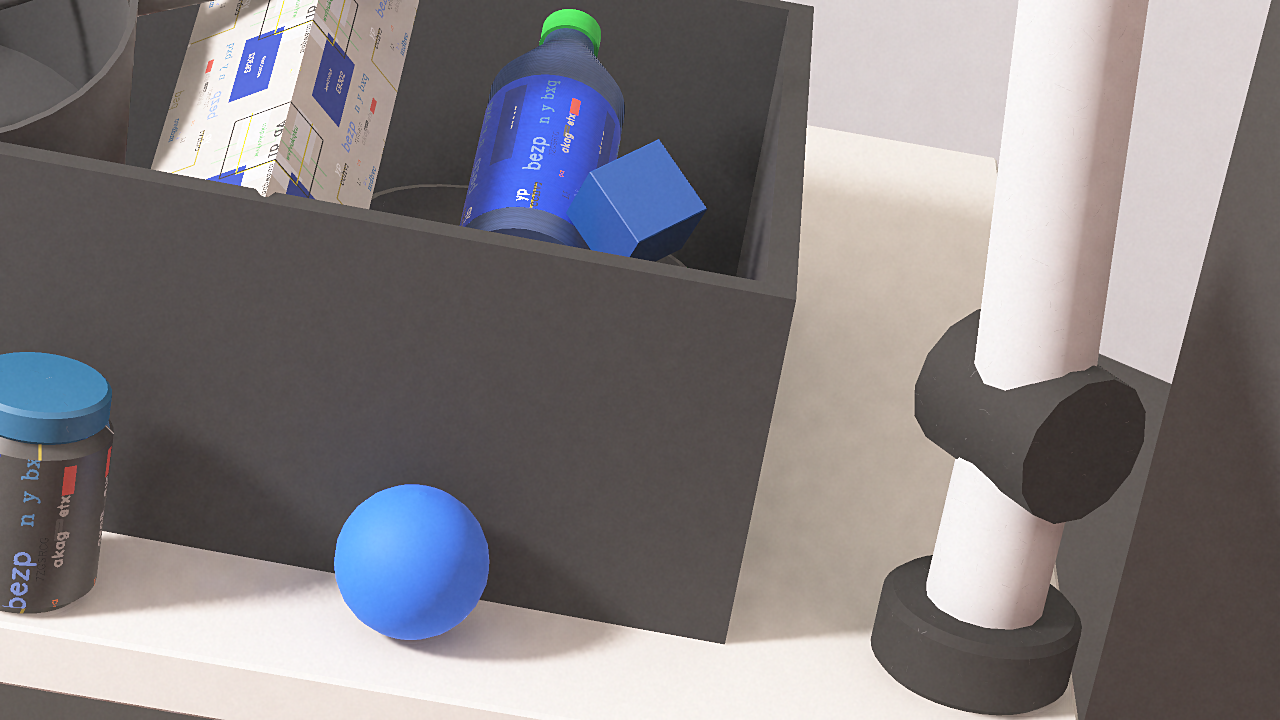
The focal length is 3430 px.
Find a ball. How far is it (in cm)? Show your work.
Location: (411, 562)
Edges: (411, 484), (411, 639)
Apparent span = 639 - 484 = 155 px
Physical span ~ 6.6 cm
Depth = focal length * physical span / apparent span = 3430 * 6.6 / 155 = 146.1 cm
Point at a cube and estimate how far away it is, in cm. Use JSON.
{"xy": [637, 206], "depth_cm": 156.1}
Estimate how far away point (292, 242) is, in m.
1.464
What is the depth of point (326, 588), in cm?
151.4
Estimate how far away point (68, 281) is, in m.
1.479
